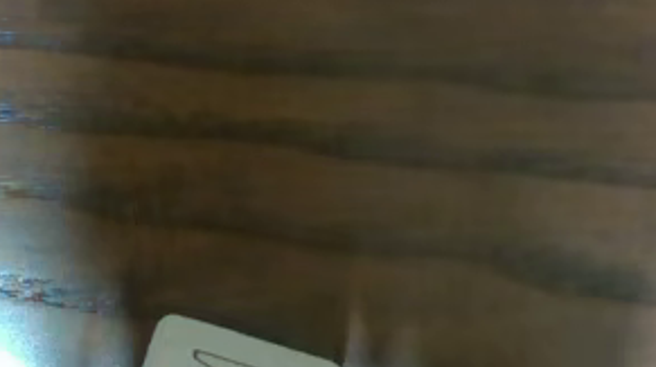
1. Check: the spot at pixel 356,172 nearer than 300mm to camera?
yes
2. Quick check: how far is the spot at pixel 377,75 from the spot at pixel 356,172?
Going straight from the spot at pixel 377,75 to the spot at pixel 356,172 covers 14mm.
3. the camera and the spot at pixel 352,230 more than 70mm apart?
yes
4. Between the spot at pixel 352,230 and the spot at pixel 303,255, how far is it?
A straight line from the spot at pixel 303,255 to the spot at pixel 352,230 would be 8mm long.
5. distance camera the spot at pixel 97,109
The spot at pixel 97,109 is at a depth of 100mm.
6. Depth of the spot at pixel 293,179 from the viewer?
Relative to the camera, the spot at pixel 293,179 sits at a depth of 107mm.
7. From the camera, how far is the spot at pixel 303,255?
The estimated depth of the spot at pixel 303,255 from the camera is 109mm.
